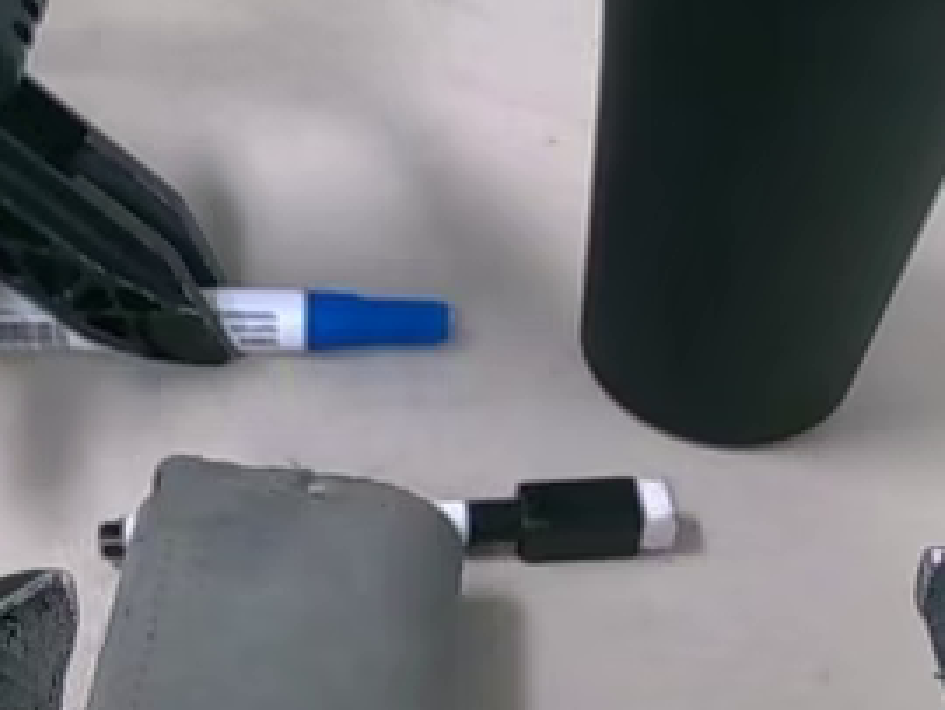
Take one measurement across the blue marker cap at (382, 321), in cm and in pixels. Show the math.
Actual span ≈ 2.9 cm
Edges: (309, 321), (453, 321)
Span in the image = 453 - 309 = 144 px
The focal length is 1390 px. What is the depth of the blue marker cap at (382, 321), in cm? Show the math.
Distance from the camera = focal length * actual span / span in the image = 1390 * 2.9 / 144 = 28.0 cm
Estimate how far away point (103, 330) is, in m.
0.268
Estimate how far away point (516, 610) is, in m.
0.236
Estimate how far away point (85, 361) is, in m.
0.271
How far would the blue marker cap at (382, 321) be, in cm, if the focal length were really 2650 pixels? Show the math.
Distance from the camera = focal length * actual span / span in the image = 2650 * 2.9 / 144 = 53.4 cm
